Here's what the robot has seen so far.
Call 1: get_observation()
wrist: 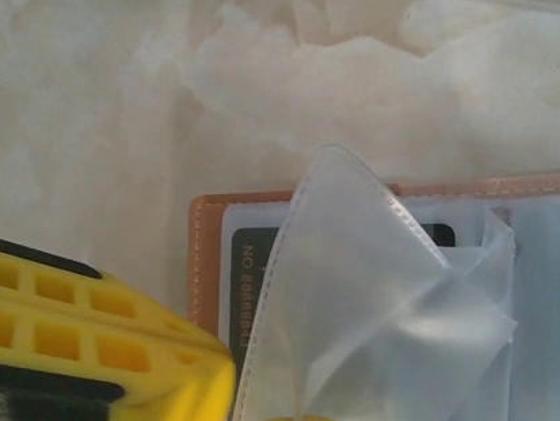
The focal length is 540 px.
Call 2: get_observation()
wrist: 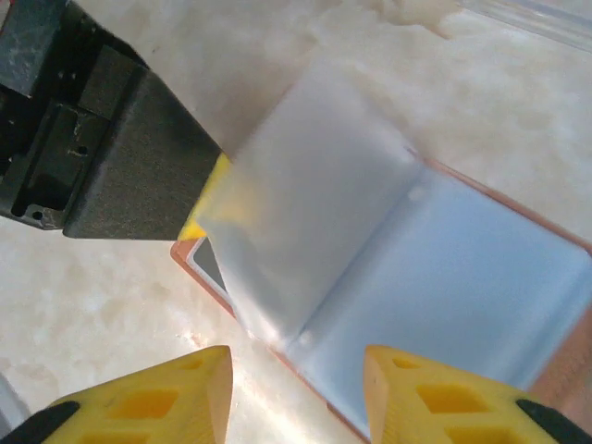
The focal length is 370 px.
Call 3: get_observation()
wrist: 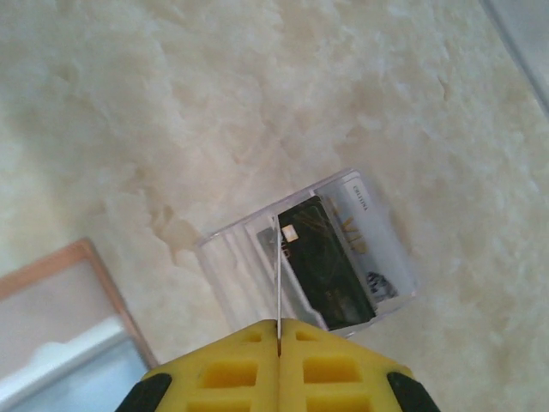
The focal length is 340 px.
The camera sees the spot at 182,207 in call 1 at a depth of one hundred fifty-eight millimetres.
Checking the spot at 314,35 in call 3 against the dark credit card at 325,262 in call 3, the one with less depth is the dark credit card at 325,262 in call 3.
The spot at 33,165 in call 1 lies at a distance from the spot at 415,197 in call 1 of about one hundred thirty-two millimetres.
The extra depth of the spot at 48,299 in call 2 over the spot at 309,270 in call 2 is forty-six millimetres.
